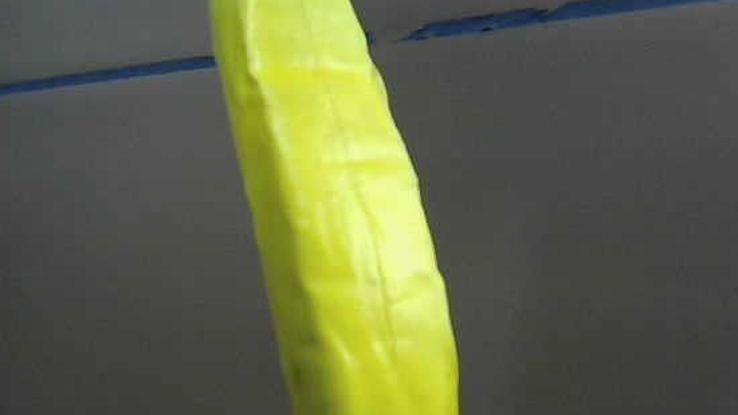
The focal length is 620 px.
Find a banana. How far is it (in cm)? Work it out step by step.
Location: (338, 234)
Endpoints: (255, 223), (418, 191)
Span in the image = sqrt((418 - 255)**2 + (223 - 191)**2) = 166 px
Physical span ~ 3.8 cm
Depth = focal length * physical span / span in the image = 620 * 3.8 / 166 = 14.2 cm
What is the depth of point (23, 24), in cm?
55.8
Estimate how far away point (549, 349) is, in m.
0.332
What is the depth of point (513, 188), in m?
0.351
